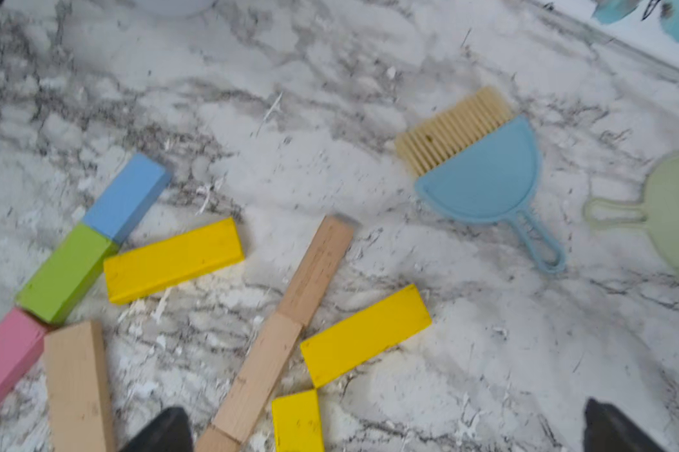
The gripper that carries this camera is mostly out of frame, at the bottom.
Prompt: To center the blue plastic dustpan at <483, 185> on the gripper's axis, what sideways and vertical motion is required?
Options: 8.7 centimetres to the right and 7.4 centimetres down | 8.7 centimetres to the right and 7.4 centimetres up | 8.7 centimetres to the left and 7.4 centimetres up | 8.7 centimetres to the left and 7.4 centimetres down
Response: 8.7 centimetres to the right and 7.4 centimetres down

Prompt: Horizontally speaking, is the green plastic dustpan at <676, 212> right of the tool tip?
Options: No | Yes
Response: Yes

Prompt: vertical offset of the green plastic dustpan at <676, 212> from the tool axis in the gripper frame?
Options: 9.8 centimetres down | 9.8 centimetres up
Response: 9.8 centimetres down

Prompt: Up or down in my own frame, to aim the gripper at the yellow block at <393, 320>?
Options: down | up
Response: down

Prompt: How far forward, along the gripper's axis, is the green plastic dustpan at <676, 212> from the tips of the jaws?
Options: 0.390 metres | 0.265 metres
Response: 0.265 metres

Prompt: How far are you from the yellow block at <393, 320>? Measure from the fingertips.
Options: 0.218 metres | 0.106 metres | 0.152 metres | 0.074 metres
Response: 0.218 metres

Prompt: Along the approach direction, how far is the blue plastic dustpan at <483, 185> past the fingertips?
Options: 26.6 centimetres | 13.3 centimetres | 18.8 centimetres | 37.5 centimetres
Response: 26.6 centimetres

